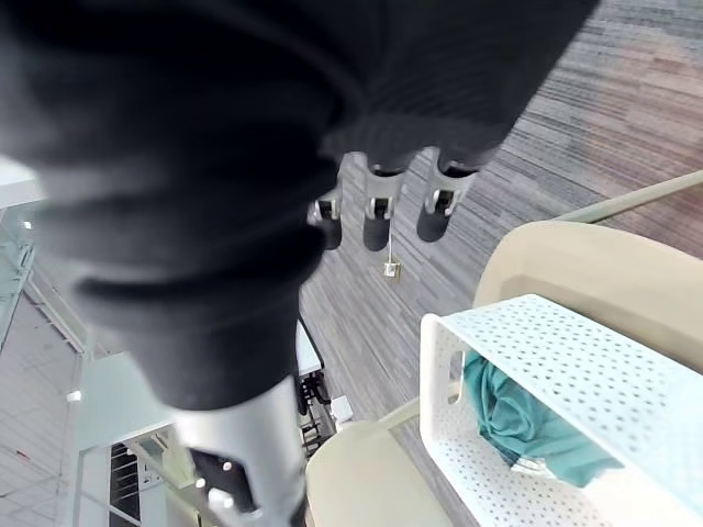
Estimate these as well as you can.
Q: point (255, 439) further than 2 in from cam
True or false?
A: True
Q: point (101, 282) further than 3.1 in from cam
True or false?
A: False
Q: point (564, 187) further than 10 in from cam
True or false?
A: True
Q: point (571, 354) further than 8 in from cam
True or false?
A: True
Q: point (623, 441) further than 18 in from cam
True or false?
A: False
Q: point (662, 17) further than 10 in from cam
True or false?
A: True
